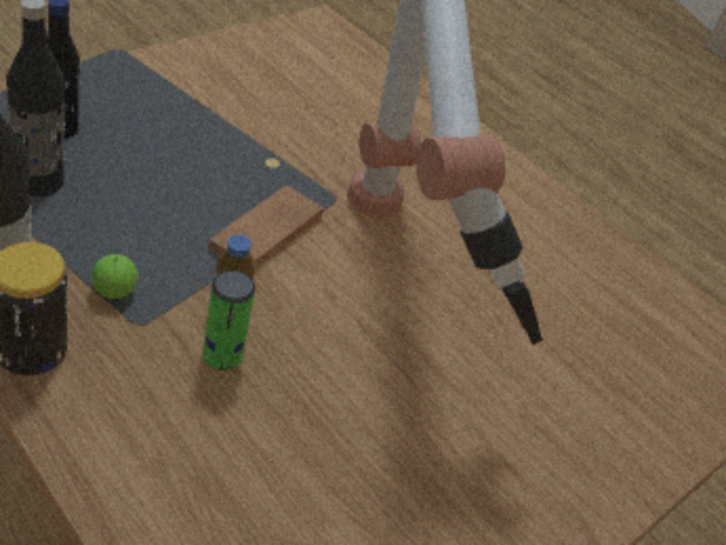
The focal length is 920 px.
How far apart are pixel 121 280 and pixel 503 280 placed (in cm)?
49.9

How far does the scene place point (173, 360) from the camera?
1.18m

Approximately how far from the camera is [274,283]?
131.8cm

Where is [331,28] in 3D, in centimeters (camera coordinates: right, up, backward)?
(-6.5, 50.7, -186.7)

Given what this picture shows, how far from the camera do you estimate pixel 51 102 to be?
1.24 meters

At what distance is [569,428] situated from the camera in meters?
1.24

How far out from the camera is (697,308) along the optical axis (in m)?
1.47

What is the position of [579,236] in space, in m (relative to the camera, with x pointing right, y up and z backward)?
(0.358, 0.063, -1.538)

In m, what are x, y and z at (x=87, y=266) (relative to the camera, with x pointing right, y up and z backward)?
(-0.381, 0.011, -1.264)

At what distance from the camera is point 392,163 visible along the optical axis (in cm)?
139.9

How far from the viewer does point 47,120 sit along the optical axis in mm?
1254

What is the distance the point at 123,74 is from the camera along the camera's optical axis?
5.254 ft

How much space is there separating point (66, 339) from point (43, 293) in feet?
0.38

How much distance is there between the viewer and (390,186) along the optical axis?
1.45m

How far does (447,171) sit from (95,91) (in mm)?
820
